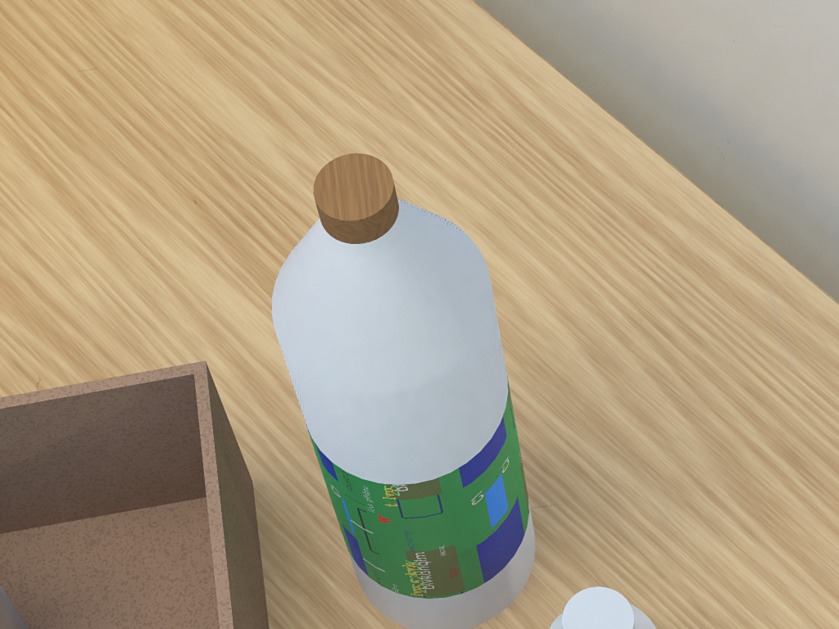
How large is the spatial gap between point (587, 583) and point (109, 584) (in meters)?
0.231

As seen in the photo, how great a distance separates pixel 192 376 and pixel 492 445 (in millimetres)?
153

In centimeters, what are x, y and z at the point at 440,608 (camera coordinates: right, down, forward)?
(1.0, 13.6, 109.2)

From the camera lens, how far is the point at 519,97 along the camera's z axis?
1.271m

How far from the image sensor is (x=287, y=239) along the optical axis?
1241 mm

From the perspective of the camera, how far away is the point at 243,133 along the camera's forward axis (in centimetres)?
128.0

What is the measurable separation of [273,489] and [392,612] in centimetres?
9.7

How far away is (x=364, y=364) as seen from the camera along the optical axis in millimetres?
912

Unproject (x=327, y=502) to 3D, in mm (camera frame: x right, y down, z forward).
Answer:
(-45, 92, 1159)

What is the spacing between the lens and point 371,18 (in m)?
1.310

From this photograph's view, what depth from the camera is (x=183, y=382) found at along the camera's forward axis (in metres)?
1.069

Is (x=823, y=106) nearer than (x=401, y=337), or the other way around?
(x=401, y=337)

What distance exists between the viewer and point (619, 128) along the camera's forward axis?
1.253 m

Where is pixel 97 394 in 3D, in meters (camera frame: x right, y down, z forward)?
(-0.145, 0.036, 1.068)

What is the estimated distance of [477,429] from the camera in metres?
0.973

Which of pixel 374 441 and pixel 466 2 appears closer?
pixel 374 441

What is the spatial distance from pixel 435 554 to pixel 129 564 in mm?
184

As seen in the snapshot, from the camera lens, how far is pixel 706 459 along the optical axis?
114.7 centimetres

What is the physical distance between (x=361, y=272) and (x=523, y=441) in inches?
11.54

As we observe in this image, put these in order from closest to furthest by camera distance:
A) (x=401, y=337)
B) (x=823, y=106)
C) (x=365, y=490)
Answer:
(x=401, y=337) < (x=365, y=490) < (x=823, y=106)

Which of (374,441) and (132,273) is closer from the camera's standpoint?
(374,441)

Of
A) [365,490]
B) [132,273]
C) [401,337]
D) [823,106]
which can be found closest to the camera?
[401,337]

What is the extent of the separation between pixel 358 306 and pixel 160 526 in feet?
0.985
